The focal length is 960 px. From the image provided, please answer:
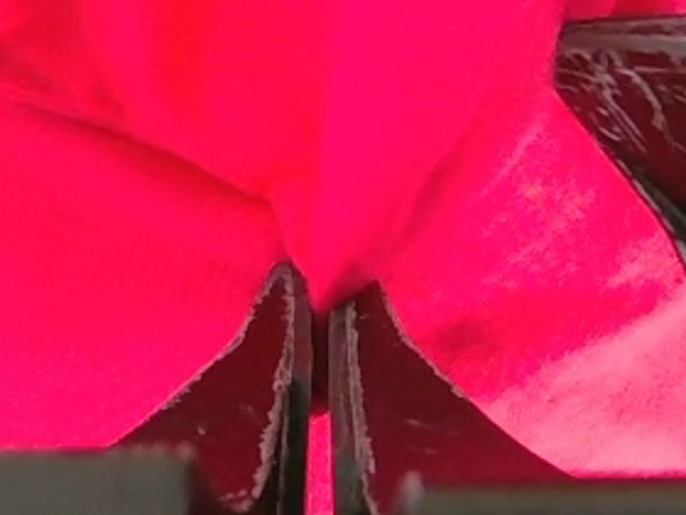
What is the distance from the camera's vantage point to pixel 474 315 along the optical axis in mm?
155

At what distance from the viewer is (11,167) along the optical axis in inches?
5.25

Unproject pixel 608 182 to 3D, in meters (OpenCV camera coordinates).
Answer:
(0.043, -0.012, 0.154)

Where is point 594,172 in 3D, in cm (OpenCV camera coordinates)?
(4.0, -1.4, 15.3)

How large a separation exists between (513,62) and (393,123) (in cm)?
2.1

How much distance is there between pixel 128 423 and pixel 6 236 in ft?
0.113

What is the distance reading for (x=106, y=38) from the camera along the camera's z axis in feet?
0.411

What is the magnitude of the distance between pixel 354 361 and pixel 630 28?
5.5cm

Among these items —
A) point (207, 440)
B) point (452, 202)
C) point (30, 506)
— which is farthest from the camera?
point (452, 202)

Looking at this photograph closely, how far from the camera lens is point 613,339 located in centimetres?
16.4

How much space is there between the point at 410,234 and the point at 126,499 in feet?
0.375

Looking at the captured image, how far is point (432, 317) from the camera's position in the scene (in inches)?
6.04

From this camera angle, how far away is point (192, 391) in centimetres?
9.6

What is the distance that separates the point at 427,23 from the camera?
13.0 cm

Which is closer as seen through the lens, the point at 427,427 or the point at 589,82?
the point at 427,427

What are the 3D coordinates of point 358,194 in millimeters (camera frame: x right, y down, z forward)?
(2, -9, 134)

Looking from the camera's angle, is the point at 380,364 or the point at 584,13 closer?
the point at 380,364

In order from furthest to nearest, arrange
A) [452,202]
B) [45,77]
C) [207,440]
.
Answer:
[452,202], [45,77], [207,440]

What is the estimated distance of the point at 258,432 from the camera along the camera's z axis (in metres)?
0.085

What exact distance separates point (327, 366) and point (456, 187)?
0.050 meters

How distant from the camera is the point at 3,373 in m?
0.142

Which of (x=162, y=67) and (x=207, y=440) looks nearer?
(x=207, y=440)
